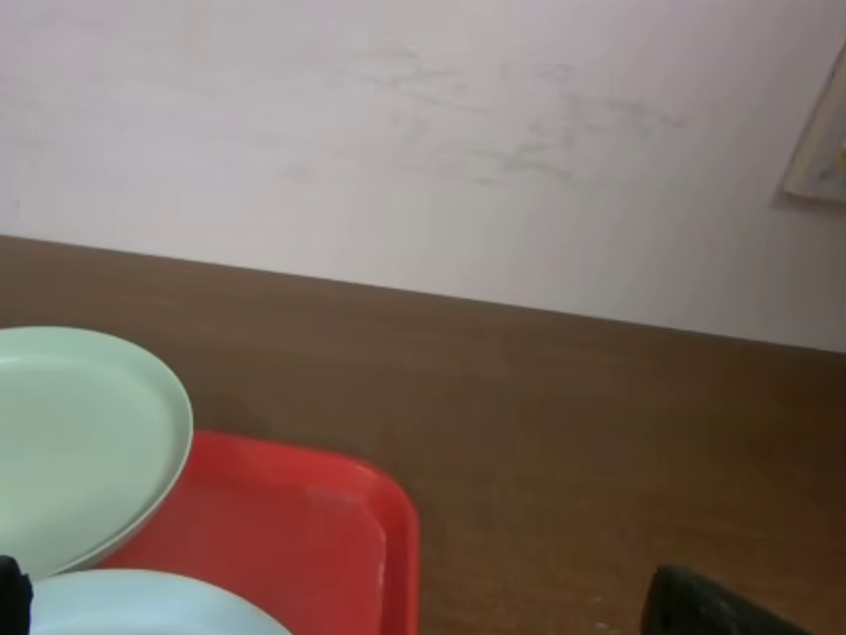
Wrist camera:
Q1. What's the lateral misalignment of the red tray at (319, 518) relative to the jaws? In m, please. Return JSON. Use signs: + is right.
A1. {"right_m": -0.008}

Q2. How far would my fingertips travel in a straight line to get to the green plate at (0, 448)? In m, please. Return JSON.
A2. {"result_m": 0.308}

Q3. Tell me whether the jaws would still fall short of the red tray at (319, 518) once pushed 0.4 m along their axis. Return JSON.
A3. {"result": false}

